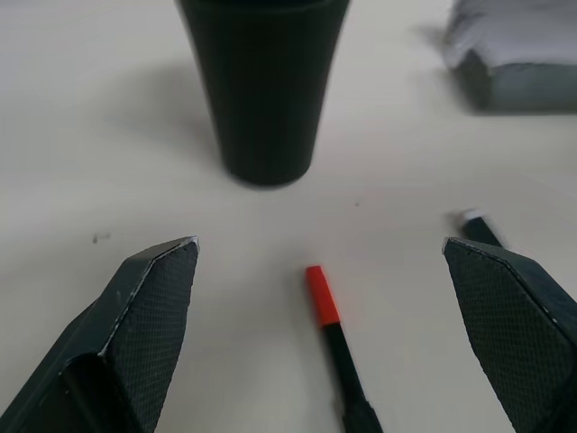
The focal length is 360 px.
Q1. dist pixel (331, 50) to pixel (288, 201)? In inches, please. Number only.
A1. 3.5

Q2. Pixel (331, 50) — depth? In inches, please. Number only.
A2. 6.1

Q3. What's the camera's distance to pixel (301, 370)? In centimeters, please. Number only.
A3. 15.9

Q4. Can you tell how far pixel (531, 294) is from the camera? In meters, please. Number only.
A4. 0.067

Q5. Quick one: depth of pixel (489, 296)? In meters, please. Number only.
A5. 0.080

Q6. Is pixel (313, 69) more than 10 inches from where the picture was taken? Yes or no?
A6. No

